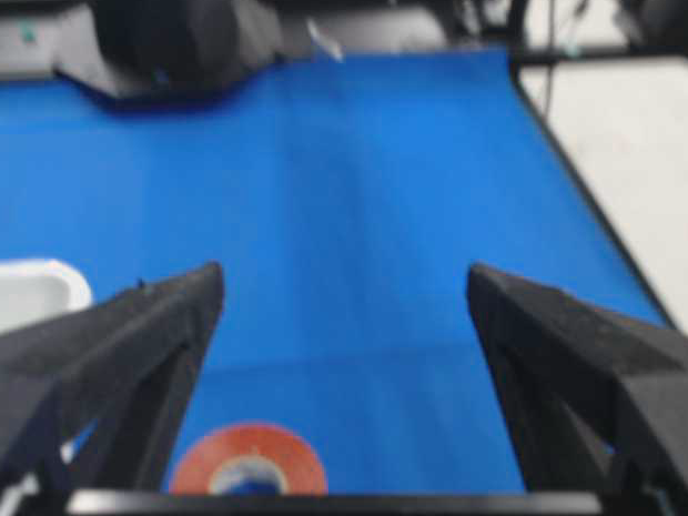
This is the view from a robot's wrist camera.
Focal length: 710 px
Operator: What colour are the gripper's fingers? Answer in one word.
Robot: Black
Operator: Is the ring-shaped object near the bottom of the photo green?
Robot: No, the ring-shaped object is red-orange.
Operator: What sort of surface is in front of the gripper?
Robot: It is a flat surface with a blue covering.
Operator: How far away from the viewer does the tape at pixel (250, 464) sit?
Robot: 0.352 meters.
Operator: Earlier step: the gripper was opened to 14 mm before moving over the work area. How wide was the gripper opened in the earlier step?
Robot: 14 mm
